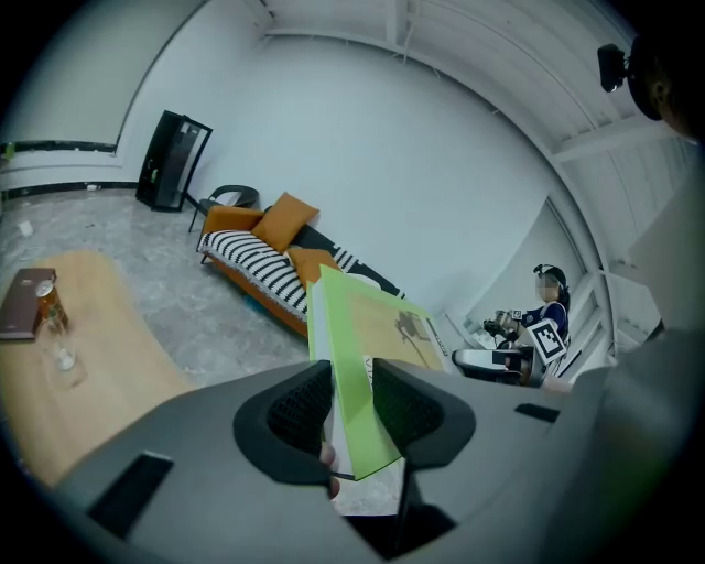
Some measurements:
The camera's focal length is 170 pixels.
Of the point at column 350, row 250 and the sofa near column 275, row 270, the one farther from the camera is the point at column 350, row 250.
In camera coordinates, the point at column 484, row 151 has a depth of 106.7 centimetres.
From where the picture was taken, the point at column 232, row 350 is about 83.6 centimetres away.
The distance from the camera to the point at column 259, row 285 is 99.5 centimetres.
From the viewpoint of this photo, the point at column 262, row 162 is 146.8 centimetres away.
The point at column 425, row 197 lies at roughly 130.4 centimetres from the camera.
